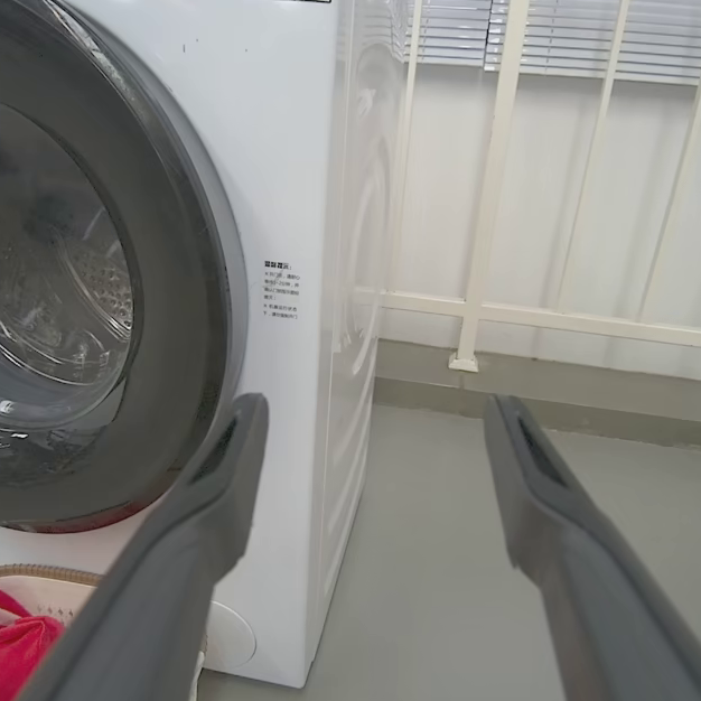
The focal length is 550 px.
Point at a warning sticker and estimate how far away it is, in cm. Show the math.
Position in the image: (282, 280)
Endpoints: (279, 317), (282, 261)
Apparent size = sqrt((282 - 279)^2 + (317 - 261)^2) = 56 px
Actual size ≈ 4.6 cm
Distance from the camera = focal length * actual size / apparent size = 550 * 4.6 / 56 = 45.2 cm
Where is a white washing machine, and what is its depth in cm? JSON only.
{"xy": [53, 110], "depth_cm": 39.5}
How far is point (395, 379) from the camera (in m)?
1.24
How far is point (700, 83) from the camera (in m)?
1.11
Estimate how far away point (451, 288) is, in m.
1.32
